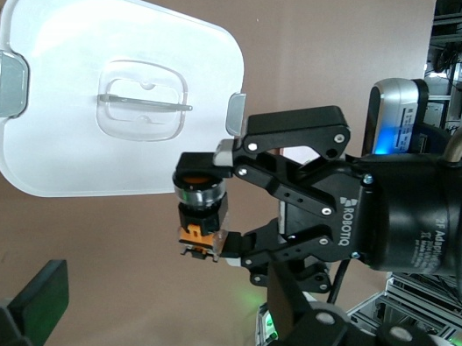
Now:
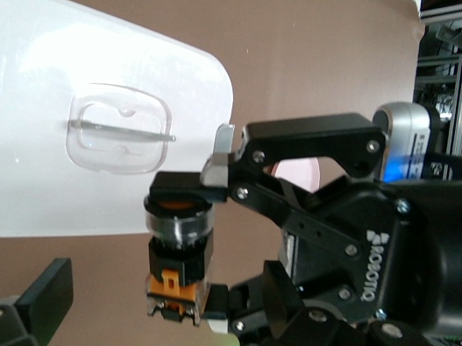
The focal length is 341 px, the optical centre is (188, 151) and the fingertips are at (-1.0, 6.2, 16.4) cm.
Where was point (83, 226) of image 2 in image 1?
[116, 186]
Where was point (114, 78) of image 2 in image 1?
[135, 55]
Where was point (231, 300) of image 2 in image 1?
[243, 243]
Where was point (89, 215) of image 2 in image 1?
[120, 177]
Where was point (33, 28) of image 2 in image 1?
[64, 13]
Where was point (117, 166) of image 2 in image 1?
[141, 135]
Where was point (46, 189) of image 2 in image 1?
[83, 156]
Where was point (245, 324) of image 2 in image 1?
[252, 261]
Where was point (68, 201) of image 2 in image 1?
[102, 166]
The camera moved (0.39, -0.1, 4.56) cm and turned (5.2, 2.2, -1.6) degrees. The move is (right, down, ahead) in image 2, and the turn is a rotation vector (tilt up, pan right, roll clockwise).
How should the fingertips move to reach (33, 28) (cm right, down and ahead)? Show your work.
Same point in image 1: (64, 13)
Lens distortion: small
Without the rotation = (64, 13) rotated by (-5.2, -2.2, 1.6) degrees = (57, 43)
Disparity in x = 57 - 33 = 24 px
Pixels from centre = 57 - 188 = -131 px
Depth = (focal length · move right - pixels from centre · move ahead) / disparity = (341 · 0.39 - (-131) · 4.56) / 24 = (132.99 - (-597.36)) / 24 = 730.35 / 24 = 30.4 cm
Right of the camera ≈ -13.9 cm
Down from the camera ≈ -11.1 cm
From the fingertips = (right, down, depth) - fingertips = (-13.9, -11.1, 30.4) - (-1.0, 6.2, 16.4) = (-12.9, -17.3, 14.0) cm
Is that point where the fingertips would close? no
